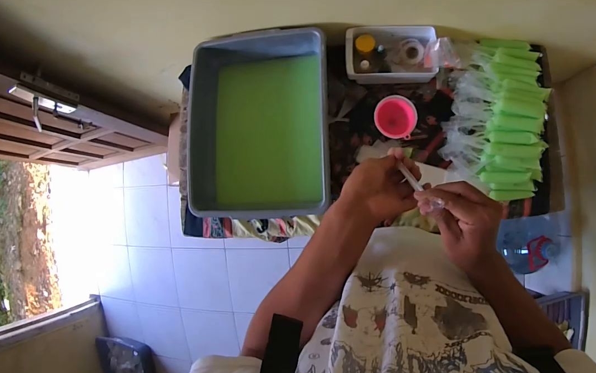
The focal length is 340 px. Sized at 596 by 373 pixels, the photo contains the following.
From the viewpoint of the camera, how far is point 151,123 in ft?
4.078

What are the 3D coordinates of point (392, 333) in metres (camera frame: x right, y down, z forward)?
(0.082, 0.139, 0.291)

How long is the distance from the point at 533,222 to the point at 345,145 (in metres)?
0.945

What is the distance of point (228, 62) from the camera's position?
79.1 centimetres

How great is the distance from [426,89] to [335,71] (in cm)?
22.3

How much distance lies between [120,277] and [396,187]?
178.1cm

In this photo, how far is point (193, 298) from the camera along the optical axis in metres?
1.641

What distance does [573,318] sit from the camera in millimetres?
913

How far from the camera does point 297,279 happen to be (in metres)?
0.421

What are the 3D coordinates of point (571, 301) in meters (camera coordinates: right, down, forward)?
(1.009, 0.477, 0.945)

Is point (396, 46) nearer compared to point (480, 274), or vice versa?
point (480, 274)

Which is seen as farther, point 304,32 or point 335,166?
point 335,166

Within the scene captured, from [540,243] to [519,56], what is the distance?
0.624 metres

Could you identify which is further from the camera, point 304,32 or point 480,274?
point 304,32

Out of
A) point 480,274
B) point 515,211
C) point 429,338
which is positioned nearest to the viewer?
point 429,338

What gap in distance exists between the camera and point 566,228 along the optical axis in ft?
3.231

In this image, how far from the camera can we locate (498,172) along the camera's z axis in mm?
667

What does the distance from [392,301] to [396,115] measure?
46.2cm

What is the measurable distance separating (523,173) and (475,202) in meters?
0.411

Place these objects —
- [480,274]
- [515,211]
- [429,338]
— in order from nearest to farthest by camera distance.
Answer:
[429,338] → [480,274] → [515,211]

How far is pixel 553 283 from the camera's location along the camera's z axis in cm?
105.8

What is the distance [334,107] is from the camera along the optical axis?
0.771 m

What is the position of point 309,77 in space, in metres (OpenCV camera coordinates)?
(0.021, -0.261, 0.797)
